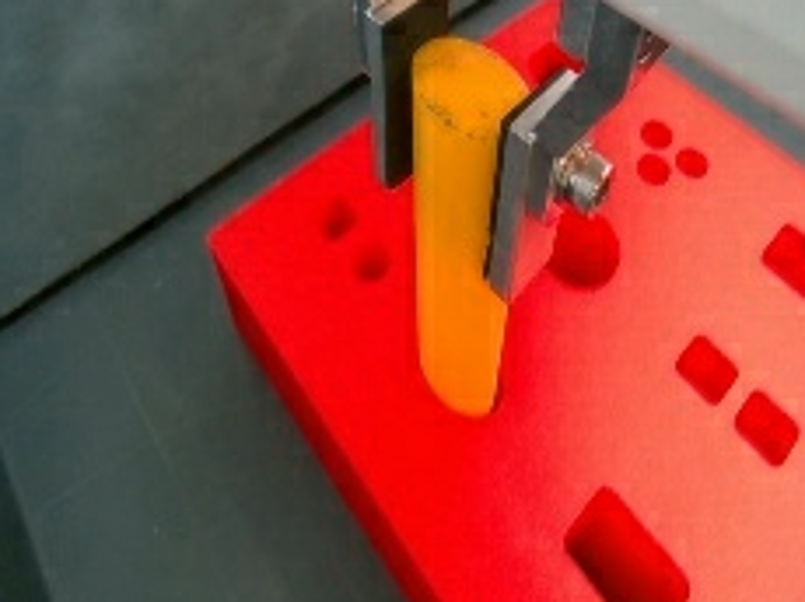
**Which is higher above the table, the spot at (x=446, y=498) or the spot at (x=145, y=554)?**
The spot at (x=446, y=498) is higher.

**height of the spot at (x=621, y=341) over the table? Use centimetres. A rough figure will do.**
Its height is 5 cm.

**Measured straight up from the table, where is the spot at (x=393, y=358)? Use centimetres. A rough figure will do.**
Its height is 5 cm.

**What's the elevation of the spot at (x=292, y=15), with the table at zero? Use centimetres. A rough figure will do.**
It's 4 cm up.

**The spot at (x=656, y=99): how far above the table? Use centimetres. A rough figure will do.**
Its height is 5 cm.

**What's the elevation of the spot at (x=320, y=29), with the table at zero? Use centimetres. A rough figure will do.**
Its height is 3 cm.

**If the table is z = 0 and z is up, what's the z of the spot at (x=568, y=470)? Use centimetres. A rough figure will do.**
Its height is 5 cm.

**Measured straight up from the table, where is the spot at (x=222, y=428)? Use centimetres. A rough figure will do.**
Its height is 0 cm.

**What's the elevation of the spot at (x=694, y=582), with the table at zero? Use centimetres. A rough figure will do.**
It's 5 cm up.

